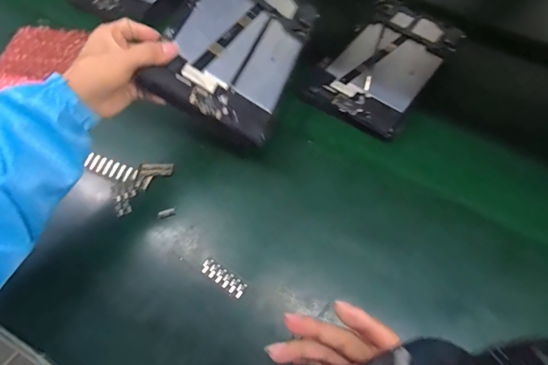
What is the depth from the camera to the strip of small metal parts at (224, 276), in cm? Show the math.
Edge pixels: (202, 263), (244, 293)
Actual size across the line of sight ~ 6.0 cm
Size in pixels = sqrt((244 - 202)**2 + (293 - 263)**2) = 52 px
Focal length ~ 360 px
Distance from the camera = focal length * actual size / size in pixels = 360 * 6.0 / 52 = 41.5 cm
